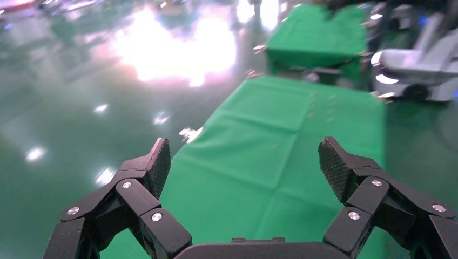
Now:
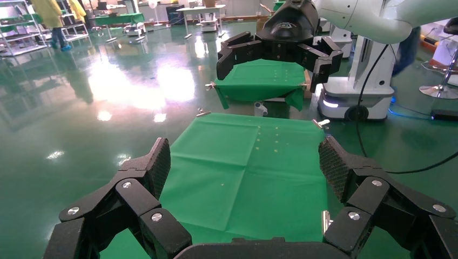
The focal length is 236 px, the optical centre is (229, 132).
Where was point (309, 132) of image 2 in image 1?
[367, 104]
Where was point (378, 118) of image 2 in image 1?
[441, 100]
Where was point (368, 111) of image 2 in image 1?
[432, 91]
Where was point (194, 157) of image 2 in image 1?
[245, 117]
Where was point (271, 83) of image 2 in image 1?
[326, 50]
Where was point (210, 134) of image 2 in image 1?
[261, 96]
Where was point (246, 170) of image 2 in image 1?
[298, 134]
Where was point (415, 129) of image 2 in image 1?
out of view
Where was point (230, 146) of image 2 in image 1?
[282, 110]
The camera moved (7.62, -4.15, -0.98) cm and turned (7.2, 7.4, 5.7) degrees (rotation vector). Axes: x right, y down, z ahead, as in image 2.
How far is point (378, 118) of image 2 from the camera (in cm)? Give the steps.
Match in image 1: (441, 100)
Lens distortion: small
Without the rotation = (441, 100) rotated by (-7.2, -7.4, -5.7) degrees = (387, 114)
Parallax in x = 387 - 378 = 9 px, too small to triangulate
Depth by eye: about 238.4 cm
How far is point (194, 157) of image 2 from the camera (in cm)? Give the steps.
Match in image 1: (245, 117)
Lens distortion: small
Without the rotation = (245, 117) rotated by (-7.2, -7.4, -5.7) degrees = (214, 147)
Parallax in x = 214 - 194 = 20 px
Pixels from centre = 214 - 229 = -15 px
Depth = (focal length * move right - pixels from centre * move ahead) / parallax = (236 * 7.62 - (-15) * (-0.98)) / 20 = (1798.32 - 14.7) / 20 = 1783.62 / 20 = 89.2 cm
